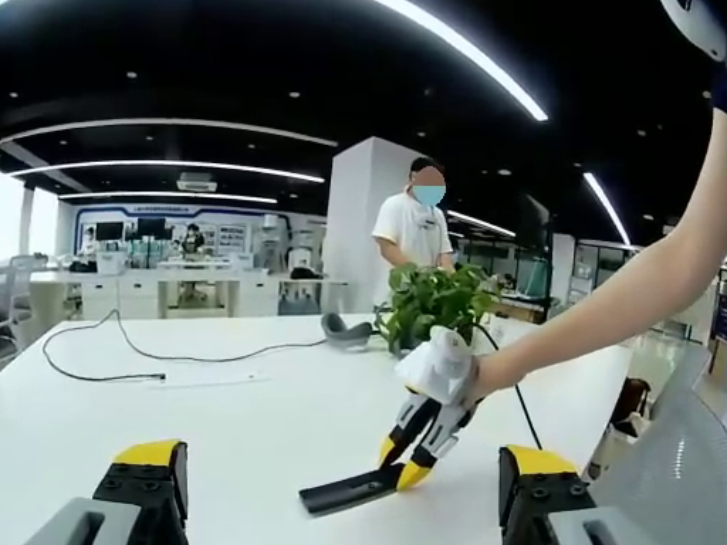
the camera and the grey headset at pixel column 341, row 328 less than 180 centimetres apart?
Answer:
Yes.
distance from camera to the potted plant at pixel column 430, row 300, in centimetres? Just the number.
Answer:
81.5
Which would the camera see as farther away: the spot at pixel column 374, row 417 or the spot at pixel column 389, row 236?
Answer:
spot at pixel column 389, row 236
Please give distance of the grey headset at pixel column 341, row 328 from the potted plant at pixel column 430, row 300. [centimetres] Just the number.
Answer:
31.0
Which one is more in the foreground, the spot at pixel column 504, row 439 or the spot at pixel column 298, row 386?
Answer:
spot at pixel column 504, row 439
How far back from the lens is the spot at pixel column 500, row 240, in centimetres? Just the number.
Answer:
470.2
So how far away from us is the spot at pixel column 186, row 134 in this picture, in centimetres? Just the number.
Answer:
313.7
